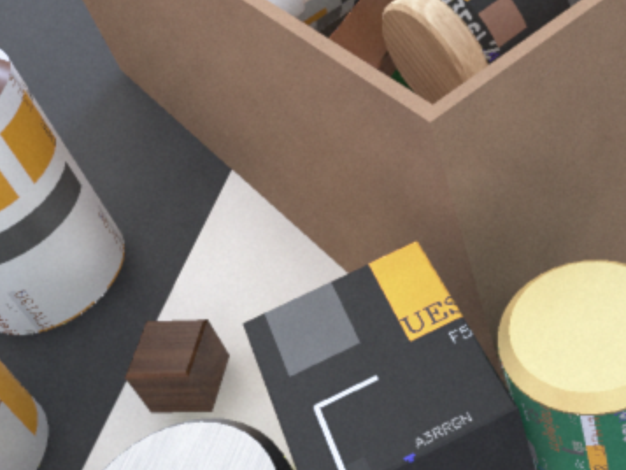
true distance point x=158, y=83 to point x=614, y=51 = 0.342 m
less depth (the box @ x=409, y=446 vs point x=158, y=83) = the box @ x=409, y=446
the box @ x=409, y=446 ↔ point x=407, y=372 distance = 0.024 m
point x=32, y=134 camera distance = 0.473 m
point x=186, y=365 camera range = 0.443 m
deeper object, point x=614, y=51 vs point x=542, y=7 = point x=542, y=7
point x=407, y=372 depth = 0.288 m
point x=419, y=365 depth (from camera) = 0.288 m
